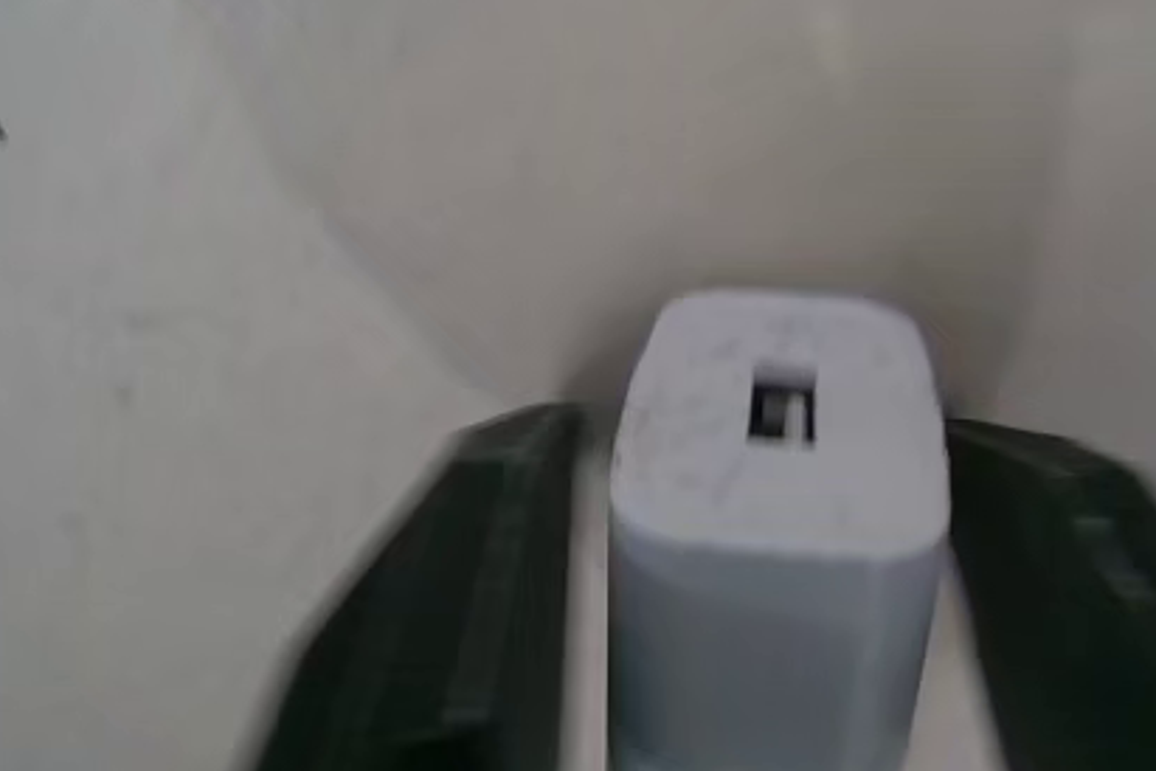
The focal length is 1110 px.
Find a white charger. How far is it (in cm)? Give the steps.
Position in the image: (780, 513)
Edge pixels: (608, 634), (929, 634)
Span in pixels = 929 - 608 = 321 px
Physical span ~ 2.4 cm
Depth = focal length * physical span / span in pixels = 1110 * 2.4 / 321 = 8.3 cm
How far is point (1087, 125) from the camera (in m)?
0.090
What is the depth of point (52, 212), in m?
0.103
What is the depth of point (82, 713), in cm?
13.8
